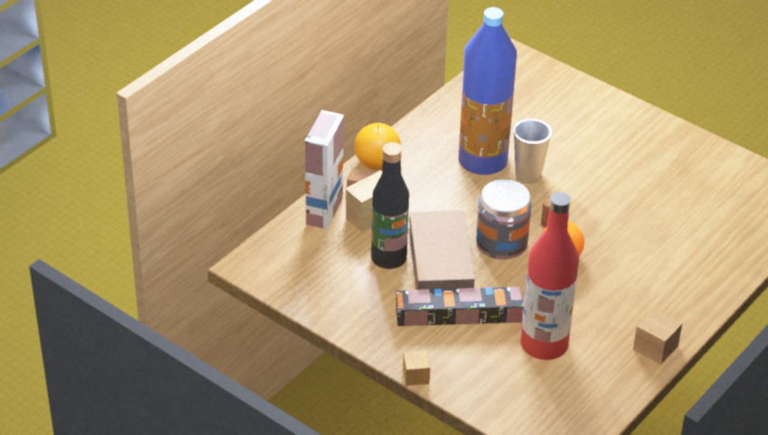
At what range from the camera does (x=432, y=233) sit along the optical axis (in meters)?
3.03

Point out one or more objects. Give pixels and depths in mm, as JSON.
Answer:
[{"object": "box", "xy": [458, 306], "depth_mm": 2924}]

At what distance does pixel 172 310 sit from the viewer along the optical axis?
10.759 ft

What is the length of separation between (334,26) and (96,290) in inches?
37.83

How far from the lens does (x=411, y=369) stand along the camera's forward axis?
2.82 m

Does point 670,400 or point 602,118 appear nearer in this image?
point 602,118

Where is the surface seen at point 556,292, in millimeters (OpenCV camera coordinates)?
(259, 112, 2795)

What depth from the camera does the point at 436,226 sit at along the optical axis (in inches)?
119.85

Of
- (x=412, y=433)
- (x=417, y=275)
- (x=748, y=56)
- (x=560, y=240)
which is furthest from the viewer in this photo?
(x=748, y=56)

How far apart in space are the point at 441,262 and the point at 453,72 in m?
1.61

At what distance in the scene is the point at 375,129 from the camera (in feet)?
10.46

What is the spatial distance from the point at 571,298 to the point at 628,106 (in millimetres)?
658

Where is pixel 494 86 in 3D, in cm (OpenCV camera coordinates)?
(18.3, -21.8, 309.2)

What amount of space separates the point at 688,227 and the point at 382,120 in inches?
28.40

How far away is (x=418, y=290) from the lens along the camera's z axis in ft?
9.68

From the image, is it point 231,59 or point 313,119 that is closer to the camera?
point 231,59

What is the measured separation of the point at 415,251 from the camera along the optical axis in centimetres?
299.8

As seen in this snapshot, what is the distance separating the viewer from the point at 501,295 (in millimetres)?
2945
